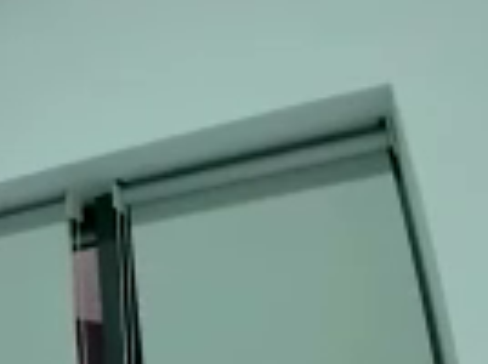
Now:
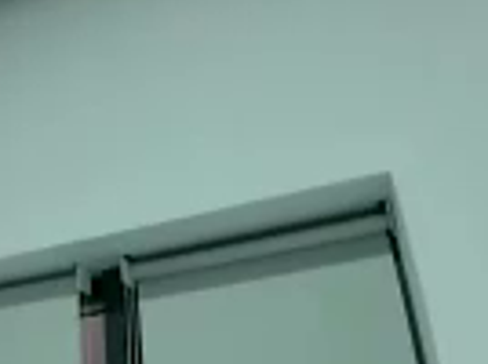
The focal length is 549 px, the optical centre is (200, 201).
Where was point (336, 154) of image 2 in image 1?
[333, 69]
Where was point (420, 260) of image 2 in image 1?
[422, 176]
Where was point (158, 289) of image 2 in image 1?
[152, 213]
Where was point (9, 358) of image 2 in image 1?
[0, 293]
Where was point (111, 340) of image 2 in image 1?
[104, 273]
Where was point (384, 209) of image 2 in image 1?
[384, 125]
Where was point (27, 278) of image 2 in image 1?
[18, 206]
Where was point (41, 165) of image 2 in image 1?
[26, 89]
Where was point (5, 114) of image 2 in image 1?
out of view
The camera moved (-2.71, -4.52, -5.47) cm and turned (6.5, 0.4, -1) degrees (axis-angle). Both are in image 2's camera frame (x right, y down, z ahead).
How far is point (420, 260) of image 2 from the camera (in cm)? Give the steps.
Same point in image 1: (422, 176)
Lens distortion: too large to triangulate
Depth by eye ≈ 108.9 cm
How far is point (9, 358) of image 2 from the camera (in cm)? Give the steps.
Same point in image 1: (0, 293)
Lens distortion: too large to triangulate
Depth by eye ≈ 144.3 cm
